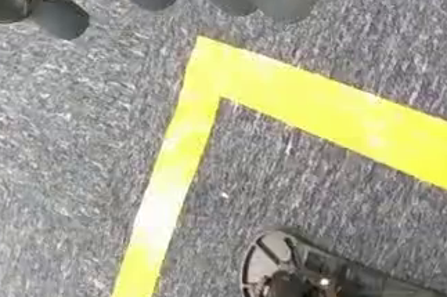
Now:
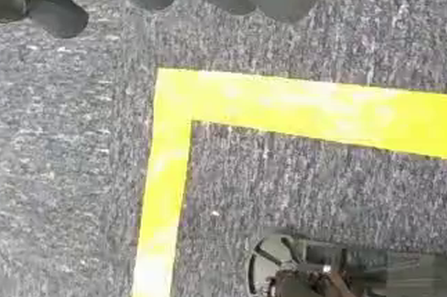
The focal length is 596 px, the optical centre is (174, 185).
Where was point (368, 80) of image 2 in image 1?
[410, 102]
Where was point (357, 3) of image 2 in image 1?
[419, 19]
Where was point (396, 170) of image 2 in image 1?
[416, 198]
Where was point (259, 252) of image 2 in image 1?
[260, 244]
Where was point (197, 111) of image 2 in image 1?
[228, 89]
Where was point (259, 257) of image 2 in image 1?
[258, 250]
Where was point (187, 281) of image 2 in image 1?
[182, 254]
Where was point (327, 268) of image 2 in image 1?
[324, 281]
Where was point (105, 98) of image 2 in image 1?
[138, 53]
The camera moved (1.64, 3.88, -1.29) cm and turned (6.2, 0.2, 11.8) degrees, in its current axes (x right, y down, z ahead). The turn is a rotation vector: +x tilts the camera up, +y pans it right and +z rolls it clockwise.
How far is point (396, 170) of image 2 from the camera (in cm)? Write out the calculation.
Same point in image 1: (416, 198)
Lens distortion: small
Without the rotation = (416, 198) rotated by (-6.2, -0.2, -11.8) degrees = (419, 212)
Disparity in y = 212 - 170 = 42 px
Pixels from centre = 212 - 185 = 27 px
Depth = (focal length * move down - pixels from centre * move ahead) / disparity = (596 * 3.88 - 27 * (-1.29)) / 42 = (2312.48 - (-34.83)) / 42 = 2347.31 / 42 = 55.9 cm
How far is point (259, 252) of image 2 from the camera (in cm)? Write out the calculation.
Same point in image 1: (260, 244)
Lens distortion: small
Without the rotation = (260, 244) rotated by (-6.2, -0.2, -11.8) degrees = (276, 291)
Disparity in y = 291 - 252 = 39 px
Pixels from centre = 291 - 185 = 106 px
Depth = (focal length * move down - pixels from centre * move ahead) / disparity = (596 * 3.88 - 106 * (-1.29)) / 39 = (2312.48 - (-136.74)) / 39 = 2449.22 / 39 = 62.8 cm
